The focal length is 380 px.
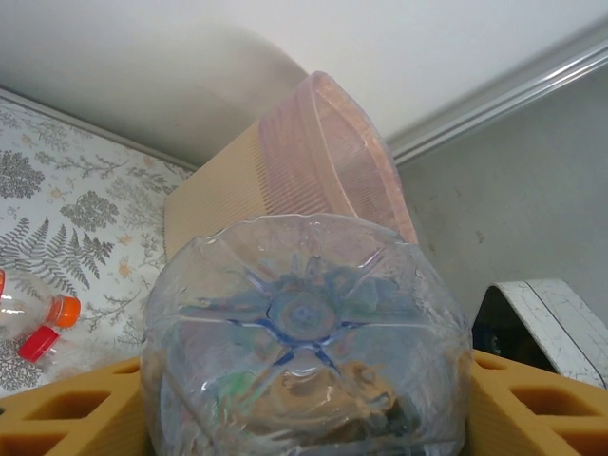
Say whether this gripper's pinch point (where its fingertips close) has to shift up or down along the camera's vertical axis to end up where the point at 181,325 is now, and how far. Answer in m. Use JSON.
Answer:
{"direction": "up", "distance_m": 0.017}

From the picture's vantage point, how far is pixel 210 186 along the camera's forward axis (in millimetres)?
512

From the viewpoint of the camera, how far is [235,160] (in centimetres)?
49.5

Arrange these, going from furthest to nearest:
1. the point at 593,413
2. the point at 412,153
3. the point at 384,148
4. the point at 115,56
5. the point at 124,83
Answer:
the point at 412,153, the point at 384,148, the point at 124,83, the point at 115,56, the point at 593,413

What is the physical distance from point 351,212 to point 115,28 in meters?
0.362

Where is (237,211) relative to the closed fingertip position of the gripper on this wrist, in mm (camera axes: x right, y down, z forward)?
(-79, -56, 369)

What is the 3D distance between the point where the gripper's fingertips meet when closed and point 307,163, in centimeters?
32.9

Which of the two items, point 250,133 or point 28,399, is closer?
point 28,399

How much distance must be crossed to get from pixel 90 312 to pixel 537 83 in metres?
0.831

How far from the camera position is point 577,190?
0.682 metres

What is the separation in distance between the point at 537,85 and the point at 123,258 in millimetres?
783

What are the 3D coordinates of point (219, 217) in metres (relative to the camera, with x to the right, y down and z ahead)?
(-0.102, -0.014, 0.480)

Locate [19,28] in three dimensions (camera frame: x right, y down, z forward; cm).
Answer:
(-32.0, -22.7, 42.3)

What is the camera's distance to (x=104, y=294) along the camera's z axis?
0.447 metres

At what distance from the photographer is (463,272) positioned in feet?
2.522

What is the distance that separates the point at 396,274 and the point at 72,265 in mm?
453

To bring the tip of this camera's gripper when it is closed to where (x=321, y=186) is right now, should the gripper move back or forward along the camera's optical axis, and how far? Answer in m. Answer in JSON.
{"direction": "forward", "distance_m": 0.299}

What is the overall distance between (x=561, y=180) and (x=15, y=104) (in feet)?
2.872

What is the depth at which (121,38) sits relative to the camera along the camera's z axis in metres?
0.461

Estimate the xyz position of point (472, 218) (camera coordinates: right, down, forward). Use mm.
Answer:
(359, -19, 775)

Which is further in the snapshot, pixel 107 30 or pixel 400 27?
pixel 400 27

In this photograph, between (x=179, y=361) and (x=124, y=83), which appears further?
(x=124, y=83)

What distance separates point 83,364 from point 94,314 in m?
0.056

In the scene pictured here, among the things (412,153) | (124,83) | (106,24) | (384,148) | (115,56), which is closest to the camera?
(106,24)

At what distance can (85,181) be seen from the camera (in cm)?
48.7

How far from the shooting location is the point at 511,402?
64 mm

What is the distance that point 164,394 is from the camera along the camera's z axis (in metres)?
0.064
